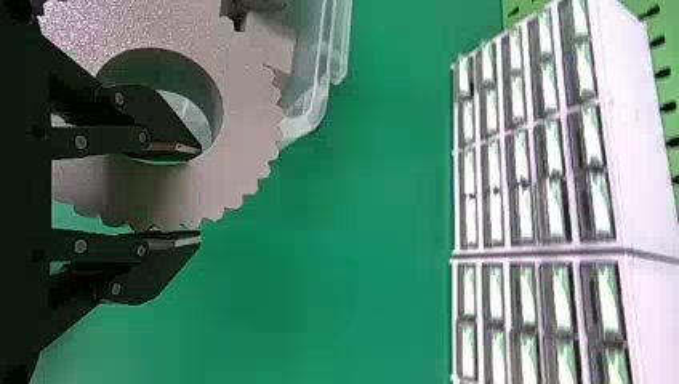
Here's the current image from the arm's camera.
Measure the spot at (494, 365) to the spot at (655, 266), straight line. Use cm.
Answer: approx 20.9 cm
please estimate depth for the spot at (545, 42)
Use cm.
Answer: Around 45.0 cm.
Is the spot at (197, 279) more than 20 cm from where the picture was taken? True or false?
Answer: True.
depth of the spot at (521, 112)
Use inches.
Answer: Its depth is about 18.3 in.
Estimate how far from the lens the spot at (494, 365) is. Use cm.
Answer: It's about 42.6 cm away.
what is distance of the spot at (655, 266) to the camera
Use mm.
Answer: Depth: 367 mm.
